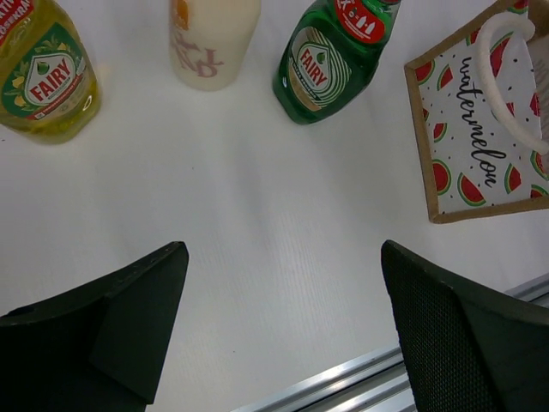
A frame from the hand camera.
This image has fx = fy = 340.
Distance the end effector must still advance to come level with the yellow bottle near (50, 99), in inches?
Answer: 6 inches.
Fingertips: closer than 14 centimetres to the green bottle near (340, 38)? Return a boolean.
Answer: False
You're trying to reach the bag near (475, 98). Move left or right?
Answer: The answer is right.
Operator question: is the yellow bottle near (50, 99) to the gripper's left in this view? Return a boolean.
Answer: True
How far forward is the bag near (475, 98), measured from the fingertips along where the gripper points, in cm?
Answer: About 24 centimetres along the axis.
